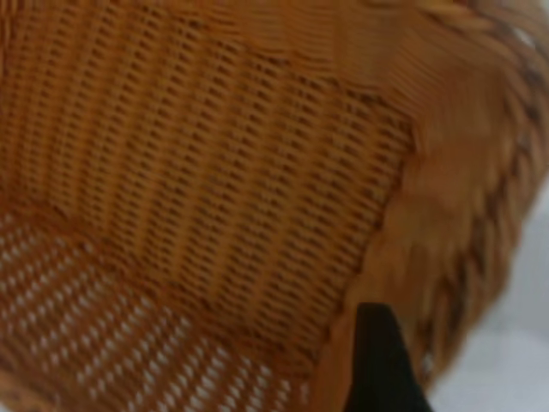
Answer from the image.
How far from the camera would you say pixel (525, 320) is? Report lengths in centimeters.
The distance from the camera to pixel (525, 320) comes out to 21.2 cm.
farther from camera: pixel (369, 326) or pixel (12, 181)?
Of pixel (369, 326) and pixel (12, 181), the one with the larger depth is pixel (12, 181).
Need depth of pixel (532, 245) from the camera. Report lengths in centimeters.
The camera sees pixel (532, 245) at a depth of 20.9 cm.
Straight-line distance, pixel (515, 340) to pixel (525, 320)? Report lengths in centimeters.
distance from pixel (515, 340) to pixel (525, 320) is roughly 0.9 cm
